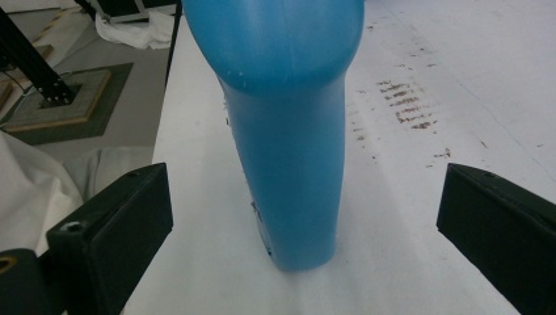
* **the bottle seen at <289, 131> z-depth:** 8.5 cm.
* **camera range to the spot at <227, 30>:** 6.9 cm.
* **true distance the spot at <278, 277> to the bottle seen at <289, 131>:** 12.5 cm.
